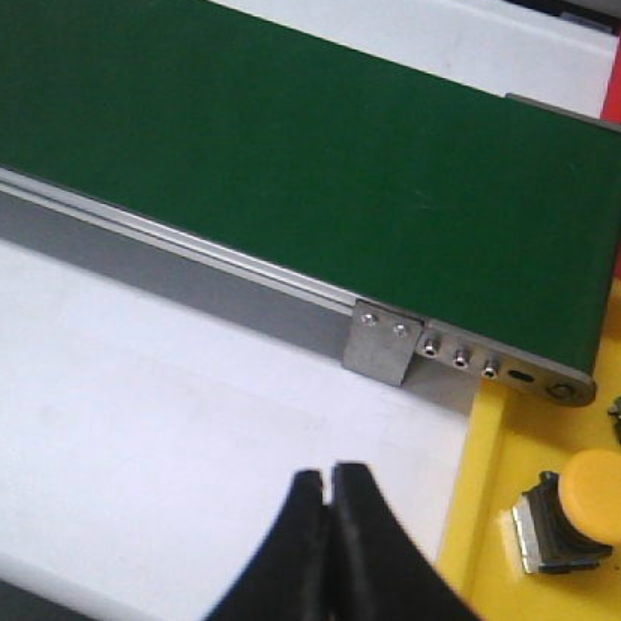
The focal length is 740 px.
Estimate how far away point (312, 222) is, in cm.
35.4
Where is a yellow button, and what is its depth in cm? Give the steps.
Position in the image: (606, 497)
Opposite edges: (606, 450), (606, 543)
Apparent span = 543 - 450 = 93 px
True span ≈ 3.6 cm
Distance = focal length × true span / apparent span = 740 × 3.6 / 93 = 28.6 cm
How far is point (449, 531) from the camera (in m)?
0.33
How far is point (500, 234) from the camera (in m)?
0.36
